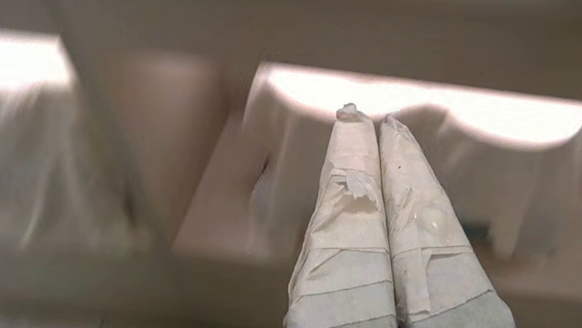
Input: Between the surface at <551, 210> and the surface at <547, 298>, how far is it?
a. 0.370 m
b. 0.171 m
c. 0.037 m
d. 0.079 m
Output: b.
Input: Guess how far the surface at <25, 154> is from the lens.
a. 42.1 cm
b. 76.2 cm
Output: b.
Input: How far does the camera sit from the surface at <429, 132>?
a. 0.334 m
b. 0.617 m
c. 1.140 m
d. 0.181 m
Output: b.
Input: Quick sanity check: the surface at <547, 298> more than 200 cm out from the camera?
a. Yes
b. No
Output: b.
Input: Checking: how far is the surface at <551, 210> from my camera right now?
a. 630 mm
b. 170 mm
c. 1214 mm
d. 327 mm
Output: a.
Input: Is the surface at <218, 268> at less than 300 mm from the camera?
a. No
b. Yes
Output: a.
